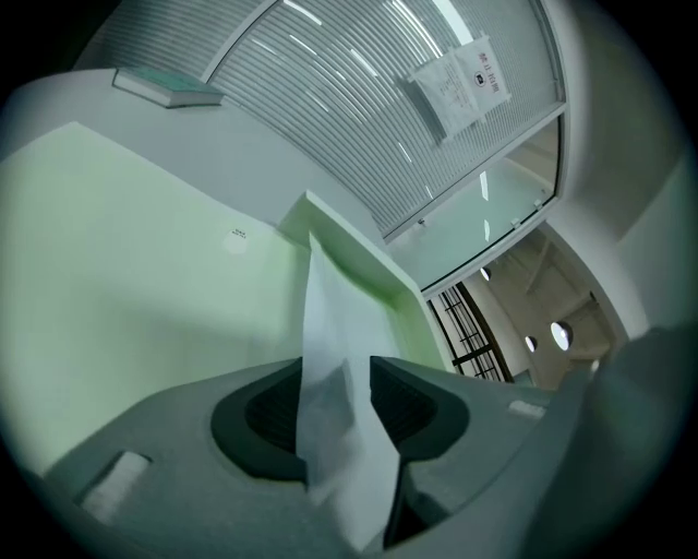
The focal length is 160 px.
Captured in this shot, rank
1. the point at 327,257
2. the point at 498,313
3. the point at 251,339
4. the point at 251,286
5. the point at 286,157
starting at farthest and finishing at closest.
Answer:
the point at 498,313
the point at 286,157
the point at 327,257
the point at 251,286
the point at 251,339

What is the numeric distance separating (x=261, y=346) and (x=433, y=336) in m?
0.186

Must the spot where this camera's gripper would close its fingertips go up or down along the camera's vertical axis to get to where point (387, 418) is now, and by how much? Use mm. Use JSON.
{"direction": "down", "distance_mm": 31}

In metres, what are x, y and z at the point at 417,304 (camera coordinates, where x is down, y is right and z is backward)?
(0.036, 0.096, -0.213)

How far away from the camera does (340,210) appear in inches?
16.45

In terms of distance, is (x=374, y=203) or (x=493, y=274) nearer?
(x=374, y=203)

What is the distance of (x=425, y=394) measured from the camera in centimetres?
5.2

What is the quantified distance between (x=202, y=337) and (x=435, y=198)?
41.19 inches

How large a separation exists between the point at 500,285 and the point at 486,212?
4698 millimetres

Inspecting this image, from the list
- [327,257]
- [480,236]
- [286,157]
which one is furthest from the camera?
[480,236]

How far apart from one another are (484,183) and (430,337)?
177.4 centimetres

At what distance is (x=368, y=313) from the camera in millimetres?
200

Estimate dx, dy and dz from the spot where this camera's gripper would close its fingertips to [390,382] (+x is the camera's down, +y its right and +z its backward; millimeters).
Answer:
(0, 14, 36)

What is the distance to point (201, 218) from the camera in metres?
0.109

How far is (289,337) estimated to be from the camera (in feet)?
0.389

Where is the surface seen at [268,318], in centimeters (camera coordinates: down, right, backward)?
(3.0, -5.9, -11.5)

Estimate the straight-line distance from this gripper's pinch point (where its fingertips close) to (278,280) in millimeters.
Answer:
92

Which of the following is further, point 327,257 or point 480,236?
point 480,236

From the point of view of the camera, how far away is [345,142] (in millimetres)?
551

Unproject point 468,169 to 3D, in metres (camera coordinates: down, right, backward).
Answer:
(-0.591, 0.660, -0.679)

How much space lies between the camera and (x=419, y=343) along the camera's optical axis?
19.4 cm

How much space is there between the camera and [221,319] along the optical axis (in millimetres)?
89

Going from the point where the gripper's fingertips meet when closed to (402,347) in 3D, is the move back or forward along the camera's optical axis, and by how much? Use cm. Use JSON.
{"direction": "forward", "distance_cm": 9.4}

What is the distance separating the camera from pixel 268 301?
0.122 m

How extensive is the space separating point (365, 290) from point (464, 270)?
1.592 metres

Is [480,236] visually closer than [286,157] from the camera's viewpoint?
No

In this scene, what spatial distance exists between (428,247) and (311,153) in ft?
5.066
